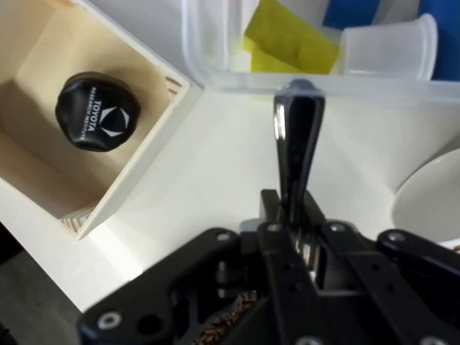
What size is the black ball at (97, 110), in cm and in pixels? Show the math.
Actual span ≈ 5.2 cm
Opposite edges: (86, 150), (107, 76)
Span in pixels = √((107 - 86)² + (150 - 76)²) = 77 px
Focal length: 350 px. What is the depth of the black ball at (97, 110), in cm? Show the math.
Depth = focal length · actual span / span in pixels = 350 · 5.2 / 77 = 23.6 cm
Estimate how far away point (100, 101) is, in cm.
23.2
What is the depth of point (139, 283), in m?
0.096
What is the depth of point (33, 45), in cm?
27.4
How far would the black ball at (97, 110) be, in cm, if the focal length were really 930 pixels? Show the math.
Depth = focal length · actual span / span in pixels = 930 · 5.2 / 77 = 62.8 cm
